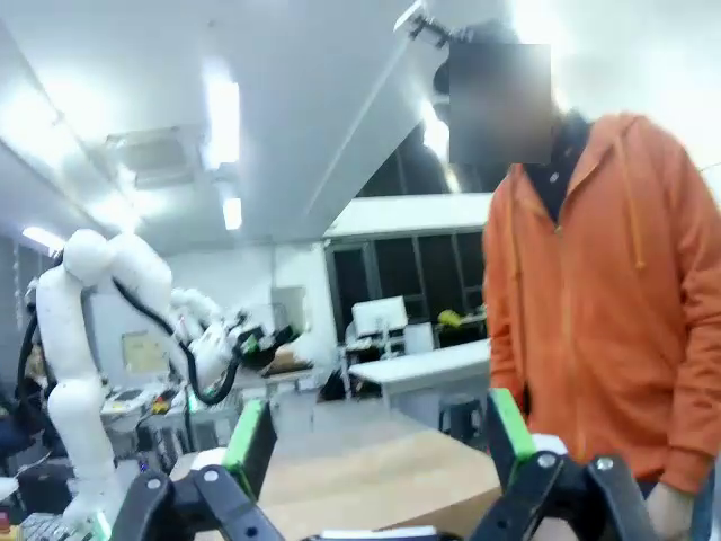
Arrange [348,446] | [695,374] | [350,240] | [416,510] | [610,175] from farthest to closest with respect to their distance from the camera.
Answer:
[350,240]
[348,446]
[416,510]
[610,175]
[695,374]

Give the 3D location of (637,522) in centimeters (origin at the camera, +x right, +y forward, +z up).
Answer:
(6.0, 6.5, -5.4)

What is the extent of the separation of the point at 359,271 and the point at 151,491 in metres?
5.033

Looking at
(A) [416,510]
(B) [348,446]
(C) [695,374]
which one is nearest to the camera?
(C) [695,374]

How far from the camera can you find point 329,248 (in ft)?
16.626

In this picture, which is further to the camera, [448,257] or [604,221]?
[448,257]

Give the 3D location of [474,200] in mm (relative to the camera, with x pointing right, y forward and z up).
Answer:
(1490, 5410, 1083)

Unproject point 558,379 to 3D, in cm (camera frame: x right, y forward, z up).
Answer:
(28.4, 54.7, -14.8)

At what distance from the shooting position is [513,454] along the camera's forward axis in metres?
0.102

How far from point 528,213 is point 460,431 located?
8.003 ft

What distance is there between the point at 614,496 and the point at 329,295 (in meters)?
5.003

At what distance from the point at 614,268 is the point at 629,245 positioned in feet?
0.122

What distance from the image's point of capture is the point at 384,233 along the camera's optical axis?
5.166m

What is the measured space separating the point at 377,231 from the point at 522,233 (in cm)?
458.1

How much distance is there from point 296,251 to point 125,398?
10.525 feet

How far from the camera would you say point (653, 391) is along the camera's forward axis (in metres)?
0.421

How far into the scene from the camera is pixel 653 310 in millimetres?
419

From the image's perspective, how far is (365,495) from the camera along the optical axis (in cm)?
60.4

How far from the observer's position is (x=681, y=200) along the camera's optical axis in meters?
0.380

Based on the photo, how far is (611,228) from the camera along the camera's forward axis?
0.453m

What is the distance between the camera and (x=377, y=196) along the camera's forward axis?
5.169 m

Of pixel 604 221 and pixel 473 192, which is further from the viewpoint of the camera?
pixel 473 192
